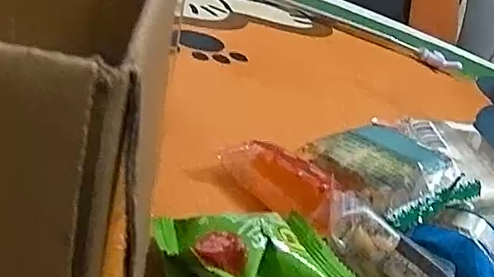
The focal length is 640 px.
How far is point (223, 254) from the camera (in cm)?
20.0
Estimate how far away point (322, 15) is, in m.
0.52
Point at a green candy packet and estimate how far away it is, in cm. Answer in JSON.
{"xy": [212, 256], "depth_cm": 20.0}
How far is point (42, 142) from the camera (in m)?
0.10
